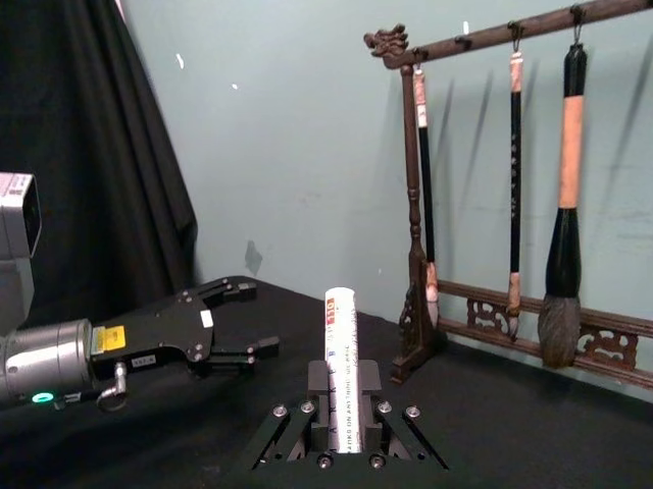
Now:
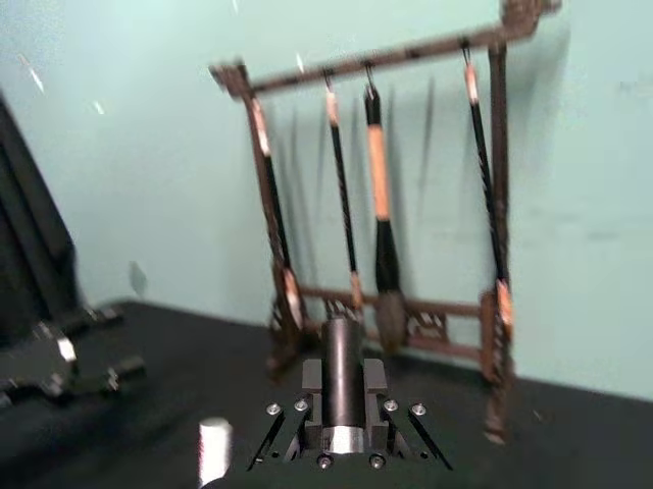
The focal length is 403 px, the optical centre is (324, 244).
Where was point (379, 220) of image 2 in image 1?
[562, 210]
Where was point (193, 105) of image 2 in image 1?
[331, 79]
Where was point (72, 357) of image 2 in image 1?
[211, 326]
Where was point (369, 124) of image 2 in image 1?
[567, 91]
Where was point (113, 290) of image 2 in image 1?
[228, 268]
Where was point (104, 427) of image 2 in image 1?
[225, 400]
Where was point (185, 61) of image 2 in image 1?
[328, 32]
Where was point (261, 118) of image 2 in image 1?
[421, 87]
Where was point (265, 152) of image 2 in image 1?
[422, 126]
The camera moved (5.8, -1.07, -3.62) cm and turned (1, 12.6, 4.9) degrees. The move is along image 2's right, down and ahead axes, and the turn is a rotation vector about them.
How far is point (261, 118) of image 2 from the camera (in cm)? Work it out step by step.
Same point in image 1: (421, 87)
Lens distortion: small
Corrected for the turn = (421, 87) rotated by (-1, -12.6, -4.9) degrees = (317, 95)
Disparity in x = 317 - 261 = 56 px
Pixels from centre = 317 - 324 = -7 px
Depth = (focal length · move right - pixels from centre · move ahead) / disparity = (403 · 5.8 - (-7) · (-3.62)) / 56 = (2337.4 - 25.34) / 56 = 2312.06 / 56 = 41.3 cm
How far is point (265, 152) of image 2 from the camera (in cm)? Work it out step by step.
Same point in image 1: (422, 126)
Lens distortion: small
Corrected for the turn = (422, 126) rotated by (-1, -12.6, -4.9) degrees = (322, 133)
Disparity in x = 322 - 265 = 57 px
Pixels from centre = 322 - 324 = -2 px
Depth = (focal length · move right - pixels from centre · move ahead) / disparity = (403 · 5.8 - (-2) · (-3.62)) / 57 = (2337.4 - 7.24) / 57 = 2330.16 / 57 = 40.9 cm
